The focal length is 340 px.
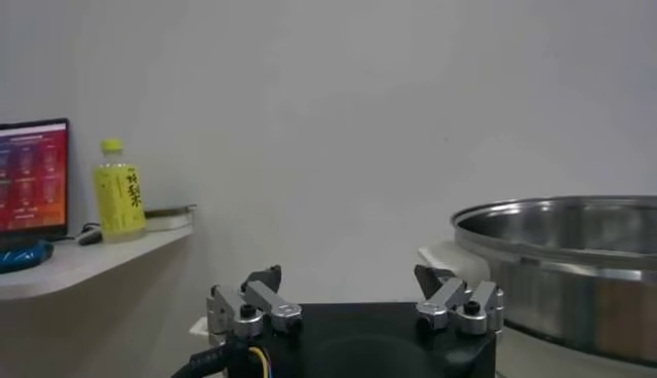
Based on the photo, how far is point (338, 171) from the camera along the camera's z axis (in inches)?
26.36

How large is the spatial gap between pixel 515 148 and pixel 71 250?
31.51 inches

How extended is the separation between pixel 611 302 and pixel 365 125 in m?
0.497

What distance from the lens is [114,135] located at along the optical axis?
68.3 centimetres

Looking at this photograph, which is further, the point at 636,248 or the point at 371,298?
the point at 371,298

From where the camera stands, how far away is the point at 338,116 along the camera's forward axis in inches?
25.97

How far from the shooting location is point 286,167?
26.50 inches

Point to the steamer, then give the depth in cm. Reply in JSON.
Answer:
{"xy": [565, 257], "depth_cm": 23.5}

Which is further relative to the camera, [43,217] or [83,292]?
[83,292]

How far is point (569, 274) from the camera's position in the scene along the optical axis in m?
0.233

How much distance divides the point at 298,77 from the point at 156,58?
0.287 m

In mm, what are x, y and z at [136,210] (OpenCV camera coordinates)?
(-324, 30, 555)

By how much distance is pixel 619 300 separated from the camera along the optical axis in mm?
218

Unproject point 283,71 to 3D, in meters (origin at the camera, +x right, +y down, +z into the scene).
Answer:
(-0.093, -0.235, 0.657)

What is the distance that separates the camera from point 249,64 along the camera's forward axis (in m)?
0.658

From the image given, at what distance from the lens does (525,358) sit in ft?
0.896

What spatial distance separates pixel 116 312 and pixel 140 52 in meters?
0.541
